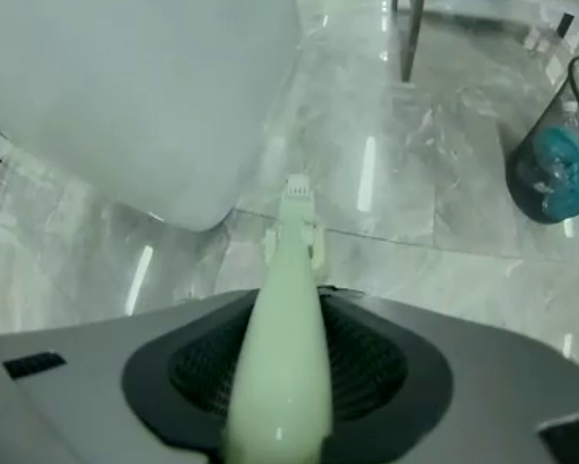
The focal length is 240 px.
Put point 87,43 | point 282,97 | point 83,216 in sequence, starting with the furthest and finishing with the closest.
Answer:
point 83,216
point 282,97
point 87,43

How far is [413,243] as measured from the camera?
0.430m

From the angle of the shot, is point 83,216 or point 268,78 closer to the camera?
point 268,78

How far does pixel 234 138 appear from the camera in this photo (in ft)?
1.495

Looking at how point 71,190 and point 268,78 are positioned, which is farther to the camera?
point 71,190

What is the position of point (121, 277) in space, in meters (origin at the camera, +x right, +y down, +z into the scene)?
(-0.434, 0.139, 0.564)

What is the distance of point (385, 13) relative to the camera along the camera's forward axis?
1.926ft

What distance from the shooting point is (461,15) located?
516mm

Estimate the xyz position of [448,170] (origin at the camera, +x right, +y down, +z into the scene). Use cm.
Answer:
(33.8, -11.5, 43.9)

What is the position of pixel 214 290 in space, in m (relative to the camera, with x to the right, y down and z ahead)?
(-0.156, 0.126, 0.501)

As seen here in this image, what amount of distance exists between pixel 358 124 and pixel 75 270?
3.018 feet

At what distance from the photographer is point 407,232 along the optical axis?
1.433 ft

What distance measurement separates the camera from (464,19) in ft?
1.667

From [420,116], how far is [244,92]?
1.360 ft

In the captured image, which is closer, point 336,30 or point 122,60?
point 122,60

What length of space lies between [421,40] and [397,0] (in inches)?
8.43

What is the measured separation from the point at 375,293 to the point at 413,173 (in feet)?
0.833

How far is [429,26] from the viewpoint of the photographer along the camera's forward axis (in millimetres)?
533

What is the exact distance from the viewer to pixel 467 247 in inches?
15.87

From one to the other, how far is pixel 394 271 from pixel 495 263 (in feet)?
0.665

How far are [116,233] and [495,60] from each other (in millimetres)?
1233

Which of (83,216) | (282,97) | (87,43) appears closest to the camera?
(87,43)

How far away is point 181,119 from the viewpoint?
0.310 metres
